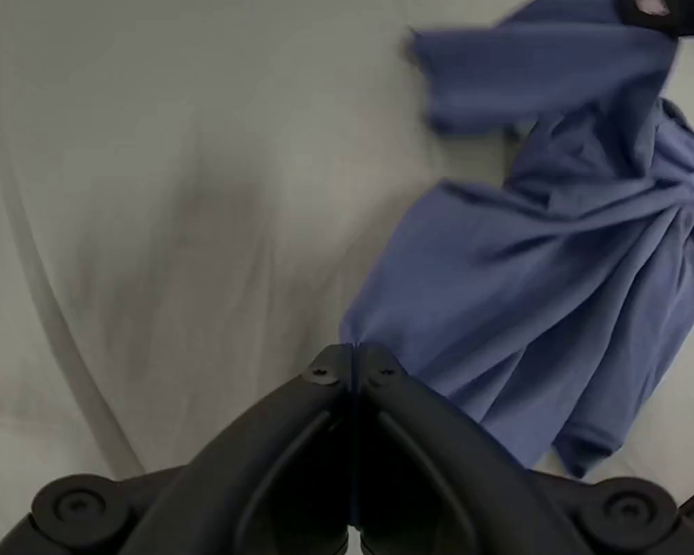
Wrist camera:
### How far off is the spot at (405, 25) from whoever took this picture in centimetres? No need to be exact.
about 25 cm

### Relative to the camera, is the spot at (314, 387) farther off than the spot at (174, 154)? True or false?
false

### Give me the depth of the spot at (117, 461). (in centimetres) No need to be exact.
about 14 cm

